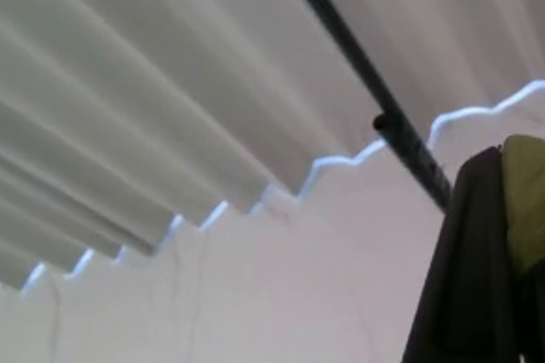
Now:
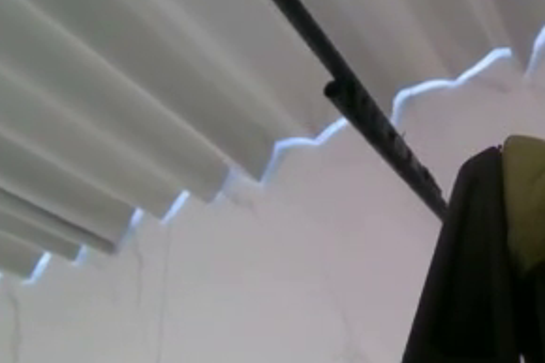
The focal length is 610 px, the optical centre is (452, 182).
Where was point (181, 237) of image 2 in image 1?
[217, 245]
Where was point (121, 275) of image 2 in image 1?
[157, 277]
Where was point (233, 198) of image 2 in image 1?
[270, 211]
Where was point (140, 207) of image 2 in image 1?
[179, 214]
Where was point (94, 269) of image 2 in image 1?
[133, 270]
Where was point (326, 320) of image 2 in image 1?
[352, 337]
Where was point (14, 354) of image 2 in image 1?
[51, 346]
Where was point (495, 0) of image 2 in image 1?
[537, 35]
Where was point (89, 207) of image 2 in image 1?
[133, 210]
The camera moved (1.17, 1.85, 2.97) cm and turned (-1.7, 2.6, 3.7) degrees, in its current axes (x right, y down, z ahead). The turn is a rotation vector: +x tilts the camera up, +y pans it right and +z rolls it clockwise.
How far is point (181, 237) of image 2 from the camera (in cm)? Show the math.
In image 1: (217, 245)
Lens distortion: small
Corrected for the turn = (217, 245) rotated by (1.7, -2.6, -3.7) degrees = (189, 244)
Shift in x = 189 - 181 = 8 px, too small to triangulate
Estimated depth ~ 171.2 cm
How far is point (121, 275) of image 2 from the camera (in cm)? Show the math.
In image 1: (157, 277)
Lens distortion: small
Corrected for the turn = (157, 277) rotated by (1.7, -2.6, -3.7) degrees = (130, 281)
Shift in x = 130 - 121 = 9 px, too small to triangulate
Estimated depth ~ 172.4 cm
